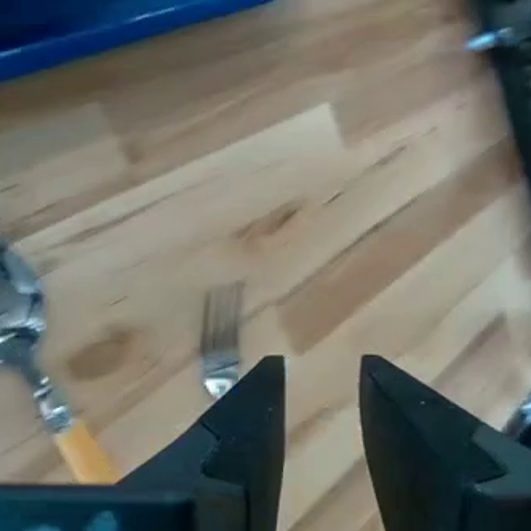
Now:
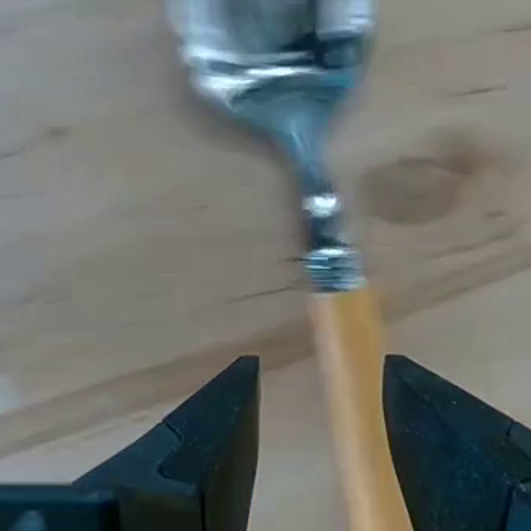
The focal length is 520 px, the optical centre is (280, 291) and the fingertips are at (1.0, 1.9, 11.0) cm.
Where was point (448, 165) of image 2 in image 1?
[114, 340]
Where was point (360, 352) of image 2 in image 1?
[86, 455]
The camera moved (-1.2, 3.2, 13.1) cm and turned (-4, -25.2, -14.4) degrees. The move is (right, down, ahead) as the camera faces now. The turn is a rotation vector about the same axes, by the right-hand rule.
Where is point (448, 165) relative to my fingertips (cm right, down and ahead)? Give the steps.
Match in image 1: (114, 340)
Lens distortion: small
With the camera's turn undone = (114, 340) rotated by (4, 25.2, 14.4) degrees = (344, 289)
Parallax in y = 289 - 165 = 124 px
Pixels from centre = 289 - 291 = -2 px
Depth = (focal length × move down - pixels from centre × move ahead) / parallax = (520 × 3.2 - (-2) × 13.1) / 124 = (1664 - (-26.2)) / 124 = 1690.2 / 124 = 13.6 cm
Right of the camera = (x - centre x) × depth / focal length = (448 - 280) × 13.6 / 520 = 4.4 cm
Down from the camera = (y - centre y) × depth / focal length = (165 - 291) × 13.6 / 520 = -3.3 cm
From the fingertips = (right, down, depth) - fingertips = (4.4, -3.3, 13.6) - (1.0, 1.9, 11.0) = (3.4, -5.2, 2.6) cm
If I closed now, would that point be between the fingertips? no
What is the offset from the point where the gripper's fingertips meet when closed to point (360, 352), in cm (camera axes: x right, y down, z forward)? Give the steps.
Match in image 1: (86, 455)
Lens distortion: small
With the camera's turn undone = (86, 455) rotated by (4, 25.2, 14.4) degrees = (295, 384)
Parallax in x = 295 - 360 = -65 px
Pixels from centre = 295 - 280 = 15 px
Depth = (focal length × move right - pixels from centre × move ahead) / parallax = (520 × (-1.2) - 15 × 13.1) / (-65) = (-624 - 196.5) / (-65) = -820.5 / (-65) = 12.6 cm
Right of the camera = (x - centre x) × depth / focal length = (360 - 280) × 12.6 / 520 = 1.9 cm
Down from the camera = (y - centre y) × depth / focal length = (352 - 291) × 12.6 / 520 = 1.5 cm
From the fingertips = (right, down, depth) - fingertips = (1.9, 1.5, 12.6) - (1.0, 1.9, 11.0) = (0.9, -0.4, 1.6) cm
If I closed now, would that point be between the fingertips? no
